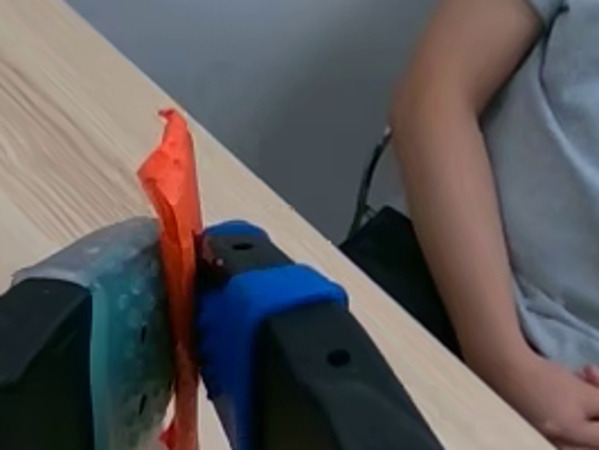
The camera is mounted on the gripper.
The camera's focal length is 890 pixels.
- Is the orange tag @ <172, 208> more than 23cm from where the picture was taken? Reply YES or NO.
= NO
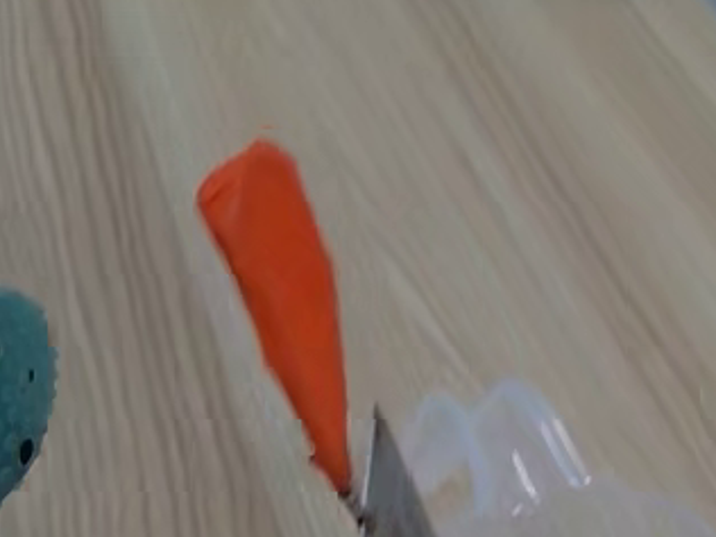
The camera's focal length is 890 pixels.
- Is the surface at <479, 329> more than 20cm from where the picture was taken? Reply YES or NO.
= YES
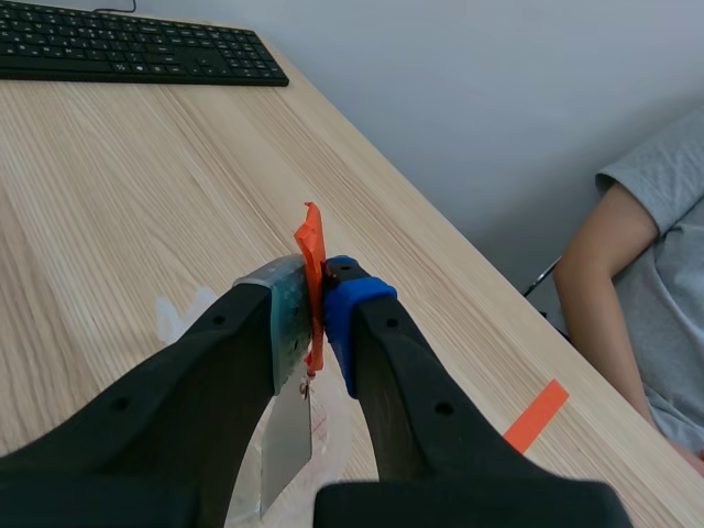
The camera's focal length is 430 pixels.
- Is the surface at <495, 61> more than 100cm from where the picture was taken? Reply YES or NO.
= NO
